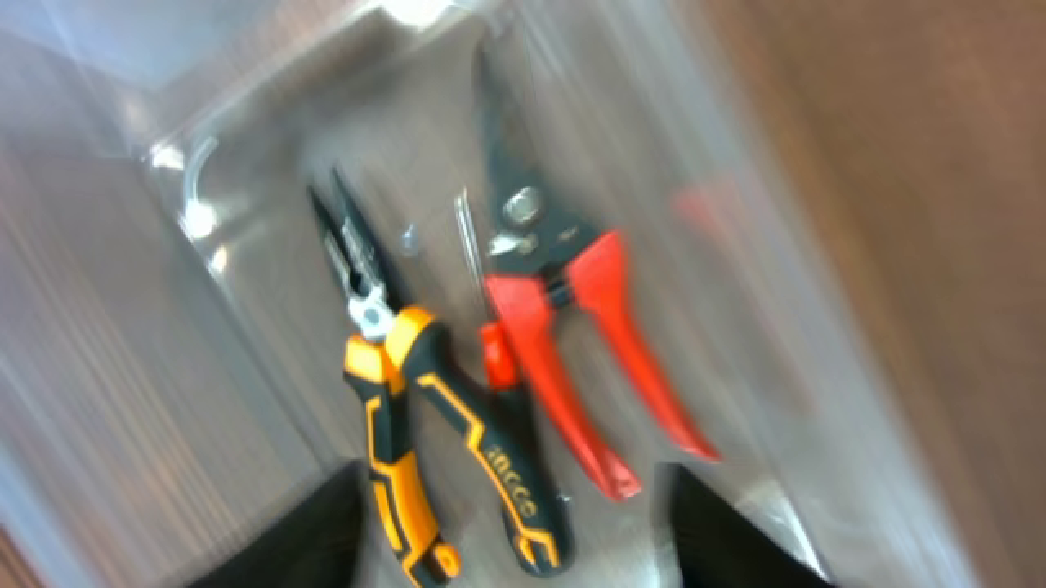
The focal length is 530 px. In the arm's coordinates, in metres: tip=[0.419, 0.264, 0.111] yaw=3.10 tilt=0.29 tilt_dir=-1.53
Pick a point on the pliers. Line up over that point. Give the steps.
Pliers: pixel (558, 258)
Spot straight below the gripper: (527, 349)
Gap right in the image ~ 0.012 m
Gap up in the image ~ 0.034 m
Image right, in the arm's axes = (cos(yaw), sin(yaw)) = (cos(3.10), sin(3.10)) = (-0.999, 0.042)
Image up, in the arm's axes = (-sin(yaw), cos(yaw)) = (-0.042, -0.999)
Move = gap right * image right + gap up * image up = 0.012 * (-0.999, 0.042) + 0.034 * (-0.042, -0.999) = (-0.013, -0.033) m
Target = tip + move = (0.419, 0.264) + (-0.013, -0.033) = (0.406, 0.231) m
Distance to move = sqrt((-0.013)**2 + (-0.033)**2) = 0.035 m
Already lined up (within 0.02 m)? 0.035 >= 0.02, so no
